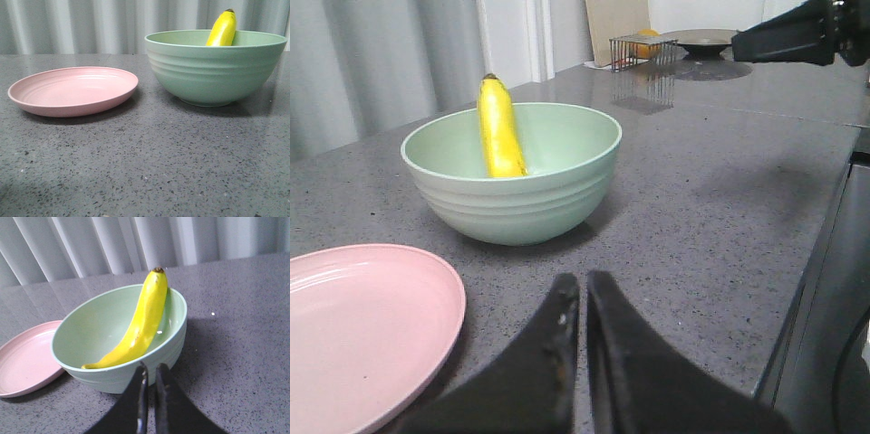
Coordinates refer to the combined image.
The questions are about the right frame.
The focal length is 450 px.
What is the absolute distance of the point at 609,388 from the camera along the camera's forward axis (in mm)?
72

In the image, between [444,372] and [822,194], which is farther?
[822,194]

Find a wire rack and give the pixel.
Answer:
(643, 49)

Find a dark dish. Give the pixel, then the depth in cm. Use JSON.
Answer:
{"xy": [702, 40], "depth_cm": 109.4}

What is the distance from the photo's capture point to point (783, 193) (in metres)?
0.485

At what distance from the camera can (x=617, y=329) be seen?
3.26 inches

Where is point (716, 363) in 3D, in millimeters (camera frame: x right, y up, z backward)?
(88, -106, -290)

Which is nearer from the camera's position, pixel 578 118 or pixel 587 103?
pixel 578 118

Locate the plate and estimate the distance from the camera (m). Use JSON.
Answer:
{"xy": [363, 326], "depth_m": 0.322}

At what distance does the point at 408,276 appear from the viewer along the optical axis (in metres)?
0.358

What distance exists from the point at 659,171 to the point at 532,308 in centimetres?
27.0

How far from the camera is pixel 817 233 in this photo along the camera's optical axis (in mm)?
418

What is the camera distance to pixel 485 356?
0.987 feet

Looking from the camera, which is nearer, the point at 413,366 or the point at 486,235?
the point at 413,366

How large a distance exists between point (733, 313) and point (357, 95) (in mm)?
619

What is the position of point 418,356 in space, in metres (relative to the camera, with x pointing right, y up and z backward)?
(-0.107, -0.103, -0.296)

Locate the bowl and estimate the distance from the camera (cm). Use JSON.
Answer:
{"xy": [521, 208], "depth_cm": 33.8}

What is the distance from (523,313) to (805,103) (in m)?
0.632

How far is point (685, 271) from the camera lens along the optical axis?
0.373 m

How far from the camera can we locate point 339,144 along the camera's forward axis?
0.676 meters
